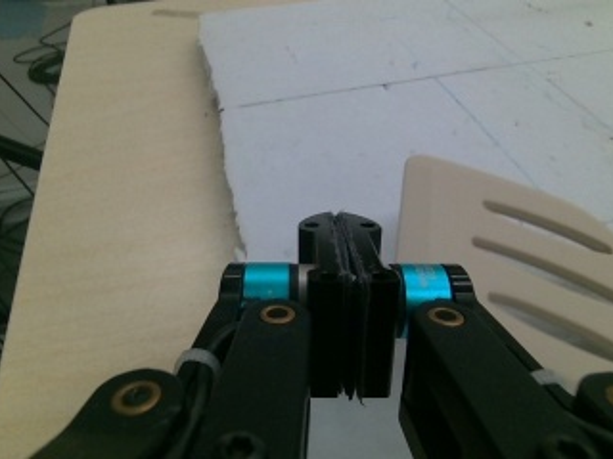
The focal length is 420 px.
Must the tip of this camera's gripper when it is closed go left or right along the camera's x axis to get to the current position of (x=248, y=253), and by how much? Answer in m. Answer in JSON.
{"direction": "left", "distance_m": 0.030}

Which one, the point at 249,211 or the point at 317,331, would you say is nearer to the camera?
the point at 317,331

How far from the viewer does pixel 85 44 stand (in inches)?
12.91

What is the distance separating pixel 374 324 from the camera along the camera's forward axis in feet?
0.258

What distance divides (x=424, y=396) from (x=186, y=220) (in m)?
0.156

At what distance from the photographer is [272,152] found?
21.1 centimetres

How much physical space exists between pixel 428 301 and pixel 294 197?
0.119m

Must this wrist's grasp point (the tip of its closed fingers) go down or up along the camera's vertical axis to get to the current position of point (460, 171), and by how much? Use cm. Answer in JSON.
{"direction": "up", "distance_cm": 2.7}

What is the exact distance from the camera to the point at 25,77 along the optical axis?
155.5 cm

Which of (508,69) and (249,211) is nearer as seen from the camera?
(249,211)

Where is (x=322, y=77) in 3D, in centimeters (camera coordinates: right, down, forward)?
(1.0, -9.4, 25.7)

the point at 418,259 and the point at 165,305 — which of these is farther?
the point at 165,305

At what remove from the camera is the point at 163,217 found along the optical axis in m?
0.202

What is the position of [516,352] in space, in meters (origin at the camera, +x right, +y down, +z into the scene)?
(0.033, 0.020, 0.067)

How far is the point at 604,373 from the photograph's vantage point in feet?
0.188

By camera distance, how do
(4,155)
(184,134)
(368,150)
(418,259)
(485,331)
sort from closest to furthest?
(485,331) < (418,259) < (368,150) < (184,134) < (4,155)

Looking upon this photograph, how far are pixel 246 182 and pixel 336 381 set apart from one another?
130 millimetres

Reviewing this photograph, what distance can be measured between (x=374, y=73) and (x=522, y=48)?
0.353ft

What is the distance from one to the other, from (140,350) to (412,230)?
114 mm

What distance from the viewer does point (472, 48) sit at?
28.2 centimetres

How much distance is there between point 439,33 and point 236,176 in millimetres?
197

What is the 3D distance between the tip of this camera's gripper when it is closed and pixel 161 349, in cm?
8.4

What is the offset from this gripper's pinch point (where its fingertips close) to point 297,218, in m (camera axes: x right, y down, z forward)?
(-0.010, -0.012, 0.067)

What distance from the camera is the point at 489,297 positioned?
3.93 inches

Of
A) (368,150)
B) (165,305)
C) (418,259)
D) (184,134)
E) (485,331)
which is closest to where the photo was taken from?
(485,331)

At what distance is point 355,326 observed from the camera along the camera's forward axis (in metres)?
0.081

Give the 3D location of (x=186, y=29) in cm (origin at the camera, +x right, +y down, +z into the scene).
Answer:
(-9.9, -16.6, 34.1)
